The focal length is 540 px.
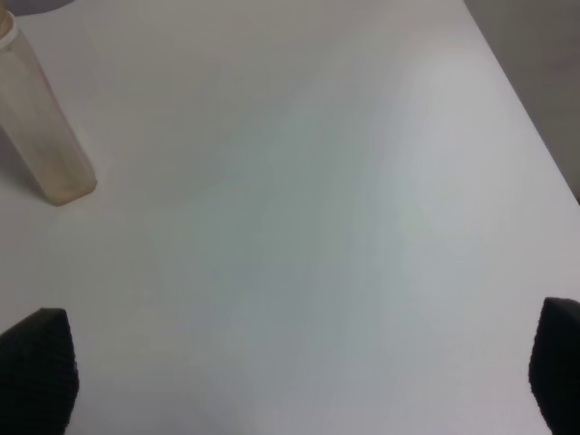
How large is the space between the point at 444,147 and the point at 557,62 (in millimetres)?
1310

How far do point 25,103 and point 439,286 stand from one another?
353 millimetres

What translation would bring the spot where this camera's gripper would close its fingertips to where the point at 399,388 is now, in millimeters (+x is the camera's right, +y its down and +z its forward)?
(74, 87, 267)

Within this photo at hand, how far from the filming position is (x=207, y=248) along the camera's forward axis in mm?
464

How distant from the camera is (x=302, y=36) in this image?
650 mm

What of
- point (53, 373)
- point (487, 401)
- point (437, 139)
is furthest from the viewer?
point (437, 139)

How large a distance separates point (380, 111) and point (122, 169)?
264 millimetres

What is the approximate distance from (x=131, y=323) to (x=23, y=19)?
1.554 ft

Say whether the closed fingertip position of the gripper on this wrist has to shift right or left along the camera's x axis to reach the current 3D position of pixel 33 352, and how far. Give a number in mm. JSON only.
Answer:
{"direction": "left", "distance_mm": 51}

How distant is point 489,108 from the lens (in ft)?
1.854

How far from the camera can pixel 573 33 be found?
1.582 m

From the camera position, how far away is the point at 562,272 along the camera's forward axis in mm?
444

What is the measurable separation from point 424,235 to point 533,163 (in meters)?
0.139

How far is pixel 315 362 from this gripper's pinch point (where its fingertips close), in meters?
0.290

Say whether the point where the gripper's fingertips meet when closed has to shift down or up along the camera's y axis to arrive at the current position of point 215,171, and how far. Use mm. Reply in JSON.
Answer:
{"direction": "up", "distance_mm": 77}

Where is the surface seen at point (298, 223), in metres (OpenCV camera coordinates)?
(0.009, 0.002, 0.479)

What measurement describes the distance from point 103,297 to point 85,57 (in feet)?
1.081

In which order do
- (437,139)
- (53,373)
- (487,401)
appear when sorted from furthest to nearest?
1. (437,139)
2. (487,401)
3. (53,373)

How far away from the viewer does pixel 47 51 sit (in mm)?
644

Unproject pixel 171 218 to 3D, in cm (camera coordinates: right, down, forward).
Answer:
(-10.3, -0.2, 48.4)

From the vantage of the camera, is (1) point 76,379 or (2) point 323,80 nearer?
(1) point 76,379

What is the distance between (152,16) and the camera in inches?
26.92

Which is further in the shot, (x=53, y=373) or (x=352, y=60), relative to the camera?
(x=352, y=60)

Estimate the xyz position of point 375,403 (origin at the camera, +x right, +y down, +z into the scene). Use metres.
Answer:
(0.061, 0.127, 0.381)

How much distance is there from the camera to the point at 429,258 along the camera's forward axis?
45.3 cm

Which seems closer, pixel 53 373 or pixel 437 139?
pixel 53 373

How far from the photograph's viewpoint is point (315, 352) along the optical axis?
40.5 centimetres
